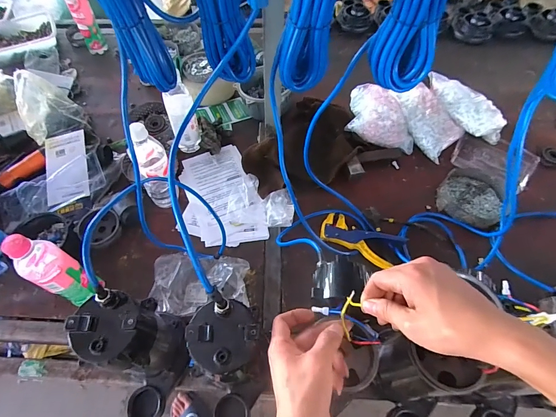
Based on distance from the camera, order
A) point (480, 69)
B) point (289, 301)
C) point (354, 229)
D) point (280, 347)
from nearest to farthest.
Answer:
point (280, 347) → point (289, 301) → point (354, 229) → point (480, 69)

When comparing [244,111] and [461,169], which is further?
[244,111]

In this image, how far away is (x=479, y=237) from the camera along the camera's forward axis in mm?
709

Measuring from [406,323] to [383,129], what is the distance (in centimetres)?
61.3

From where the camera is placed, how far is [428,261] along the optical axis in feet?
1.074

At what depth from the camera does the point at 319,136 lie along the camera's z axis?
0.912 meters

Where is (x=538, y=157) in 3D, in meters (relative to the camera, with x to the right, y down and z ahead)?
(0.644, -0.127, 0.845)

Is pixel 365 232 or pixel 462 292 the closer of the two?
pixel 462 292

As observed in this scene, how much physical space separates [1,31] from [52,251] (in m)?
1.120

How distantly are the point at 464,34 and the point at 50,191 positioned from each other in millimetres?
1361

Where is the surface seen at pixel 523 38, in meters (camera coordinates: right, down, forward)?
(0.838, -0.587, 1.164)

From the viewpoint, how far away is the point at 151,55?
37.4 centimetres

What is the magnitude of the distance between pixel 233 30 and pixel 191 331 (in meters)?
0.364

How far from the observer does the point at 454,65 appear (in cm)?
113.8

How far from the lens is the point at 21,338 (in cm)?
56.8

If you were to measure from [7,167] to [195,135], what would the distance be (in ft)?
1.572

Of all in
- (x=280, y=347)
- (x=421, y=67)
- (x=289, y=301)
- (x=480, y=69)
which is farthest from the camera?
(x=480, y=69)

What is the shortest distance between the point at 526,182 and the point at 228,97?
0.785 m

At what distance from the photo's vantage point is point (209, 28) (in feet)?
1.224

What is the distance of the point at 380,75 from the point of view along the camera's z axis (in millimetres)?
429

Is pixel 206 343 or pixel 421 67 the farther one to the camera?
pixel 421 67

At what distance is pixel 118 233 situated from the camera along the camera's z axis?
0.670 meters

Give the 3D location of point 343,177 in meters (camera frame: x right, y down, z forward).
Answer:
(0.157, -0.075, 0.782)
